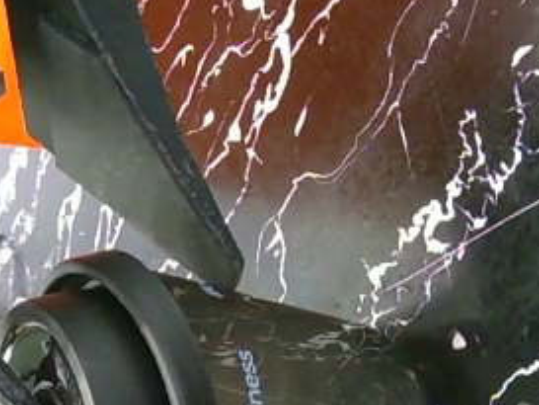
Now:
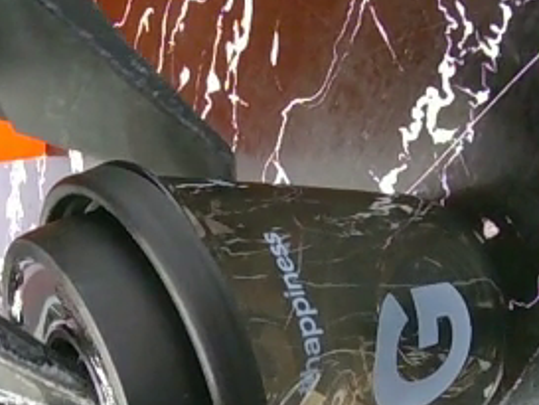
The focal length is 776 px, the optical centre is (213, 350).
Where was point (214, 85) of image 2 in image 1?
[235, 135]
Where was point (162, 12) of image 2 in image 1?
[202, 53]
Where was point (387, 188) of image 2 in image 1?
[374, 280]
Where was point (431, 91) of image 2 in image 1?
[435, 204]
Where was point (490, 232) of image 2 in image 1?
[458, 344]
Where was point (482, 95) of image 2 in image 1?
[479, 222]
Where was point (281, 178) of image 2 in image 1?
[277, 240]
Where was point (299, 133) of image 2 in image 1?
[305, 204]
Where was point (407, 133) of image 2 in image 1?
[405, 234]
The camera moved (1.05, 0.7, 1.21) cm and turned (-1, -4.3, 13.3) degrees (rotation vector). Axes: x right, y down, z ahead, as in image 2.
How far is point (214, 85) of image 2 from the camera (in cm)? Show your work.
In image 1: (235, 135)
Lens distortion: small
Without the rotation = (235, 135) rotated by (1, 4.3, -13.3) degrees = (241, 114)
Parallax in y = 114 - 85 = 29 px
Pixels from centre = 114 - 350 = -236 px
Depth = (focal length * move down - pixels from centre * move ahead) / parallax = (776 * 0.7 - (-236) * 1.21) / 29 = (543.2 - (-285.56)) / 29 = 828.76 / 29 = 28.6 cm
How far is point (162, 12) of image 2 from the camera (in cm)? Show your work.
In image 1: (202, 53)
Lens distortion: small
Without the rotation = (202, 53) rotated by (1, 4.3, -13.3) degrees = (190, 42)
Parallax in y = 42 - 12 = 30 px
Pixels from centre = 42 - 350 = -308 px
Depth = (focal length * move down - pixels from centre * move ahead) / parallax = (776 * 0.7 - (-308) * 1.21) / 30 = (543.2 - (-372.68)) / 30 = 915.88 / 30 = 30.5 cm
